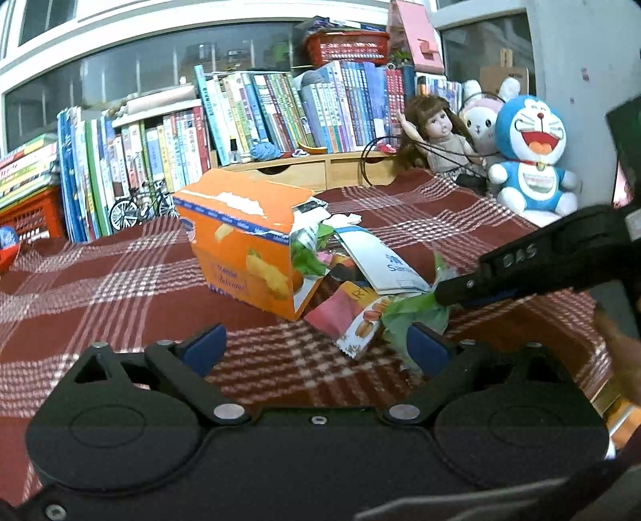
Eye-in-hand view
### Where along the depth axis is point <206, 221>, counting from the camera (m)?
Point <206, 221> sits about 0.237 m away.

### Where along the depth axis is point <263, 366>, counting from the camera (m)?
Point <263, 366> sits about 0.191 m away.

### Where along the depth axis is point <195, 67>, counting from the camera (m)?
Point <195, 67> sits about 0.517 m away.

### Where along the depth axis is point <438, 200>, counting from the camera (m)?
Point <438, 200> sits about 0.527 m away.

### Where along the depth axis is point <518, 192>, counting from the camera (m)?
Point <518, 192> sits about 0.464 m away.

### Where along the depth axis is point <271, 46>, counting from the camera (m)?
Point <271, 46> sits about 0.756 m away.

